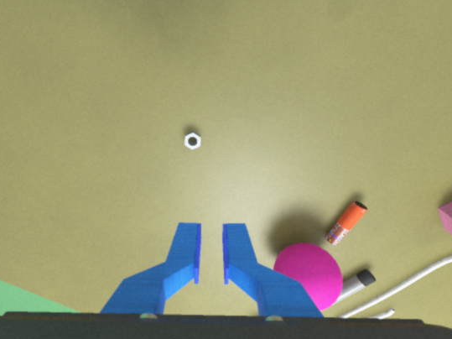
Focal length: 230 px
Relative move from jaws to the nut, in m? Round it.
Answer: 0.02m left; 0.01m up; 0.10m forward
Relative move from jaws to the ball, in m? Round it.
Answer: 0.09m right; 0.10m down; 0.06m forward
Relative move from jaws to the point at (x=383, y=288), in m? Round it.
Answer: 0.23m right; 0.19m down; 0.12m forward
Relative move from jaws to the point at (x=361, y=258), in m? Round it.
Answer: 0.18m right; 0.13m down; 0.11m forward
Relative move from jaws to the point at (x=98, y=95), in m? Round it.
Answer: 0.09m left; 0.05m up; 0.10m forward
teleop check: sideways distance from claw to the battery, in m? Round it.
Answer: 0.13m right
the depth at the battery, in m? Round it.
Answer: ~0.24m
